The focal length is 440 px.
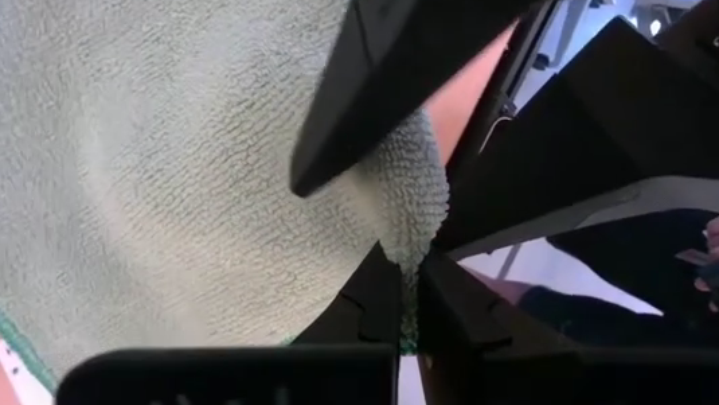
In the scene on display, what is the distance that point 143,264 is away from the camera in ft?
0.505

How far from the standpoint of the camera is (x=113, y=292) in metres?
0.159

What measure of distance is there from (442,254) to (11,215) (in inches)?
5.96

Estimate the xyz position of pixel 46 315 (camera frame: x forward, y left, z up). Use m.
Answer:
(0.162, 0.117, -0.042)

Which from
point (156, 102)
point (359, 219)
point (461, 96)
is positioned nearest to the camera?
point (359, 219)

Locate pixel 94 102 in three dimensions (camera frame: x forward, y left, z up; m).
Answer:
(0.150, 0.092, 0.035)

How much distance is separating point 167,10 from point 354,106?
0.107 meters

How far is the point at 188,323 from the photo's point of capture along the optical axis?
15.1 cm

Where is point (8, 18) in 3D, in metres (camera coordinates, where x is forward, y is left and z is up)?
(0.137, 0.112, 0.059)

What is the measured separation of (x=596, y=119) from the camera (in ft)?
0.358

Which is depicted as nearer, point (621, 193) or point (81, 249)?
point (621, 193)

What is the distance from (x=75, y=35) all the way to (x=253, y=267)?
99 millimetres

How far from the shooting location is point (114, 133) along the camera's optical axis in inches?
5.94

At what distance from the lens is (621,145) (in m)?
0.102

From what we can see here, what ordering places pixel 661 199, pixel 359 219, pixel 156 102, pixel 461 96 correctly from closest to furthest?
1. pixel 661 199
2. pixel 359 219
3. pixel 156 102
4. pixel 461 96

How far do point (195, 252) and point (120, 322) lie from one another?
1.77 inches

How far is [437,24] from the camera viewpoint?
0.060m

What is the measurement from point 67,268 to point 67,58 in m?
0.075

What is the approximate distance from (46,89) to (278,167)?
8.7 cm

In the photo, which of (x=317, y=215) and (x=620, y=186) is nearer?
(x=620, y=186)

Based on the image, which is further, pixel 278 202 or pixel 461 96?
pixel 461 96

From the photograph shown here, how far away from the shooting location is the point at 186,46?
146 mm

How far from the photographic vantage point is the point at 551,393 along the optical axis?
0.133ft
